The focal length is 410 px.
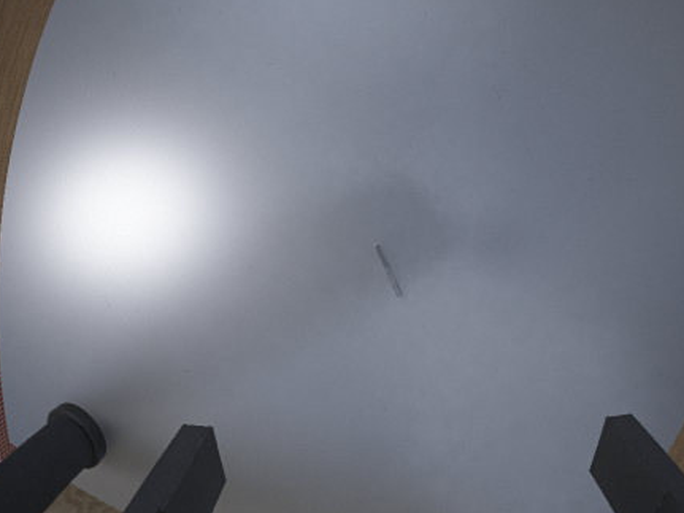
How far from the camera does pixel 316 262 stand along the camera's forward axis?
1.159 ft

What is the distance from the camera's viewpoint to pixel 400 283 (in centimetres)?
34.9

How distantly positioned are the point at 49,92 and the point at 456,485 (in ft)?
2.02

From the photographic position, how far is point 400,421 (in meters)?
0.37

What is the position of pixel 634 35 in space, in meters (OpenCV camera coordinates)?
(0.276, -0.220, 0.287)

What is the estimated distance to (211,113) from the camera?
1.121 ft

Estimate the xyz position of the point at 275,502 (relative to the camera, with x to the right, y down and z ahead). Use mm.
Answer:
(-78, 276, 402)

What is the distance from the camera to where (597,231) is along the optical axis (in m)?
0.32

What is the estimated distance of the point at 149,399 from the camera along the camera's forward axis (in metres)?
0.40

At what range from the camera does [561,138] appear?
31.4cm

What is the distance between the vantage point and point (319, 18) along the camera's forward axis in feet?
1.05

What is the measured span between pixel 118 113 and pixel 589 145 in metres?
0.44

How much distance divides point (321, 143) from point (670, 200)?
33.7 centimetres

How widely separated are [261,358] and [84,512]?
1.487 ft

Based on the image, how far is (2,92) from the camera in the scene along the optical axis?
1.15 metres

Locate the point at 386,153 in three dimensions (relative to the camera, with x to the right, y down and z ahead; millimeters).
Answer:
(36, -86, 333)
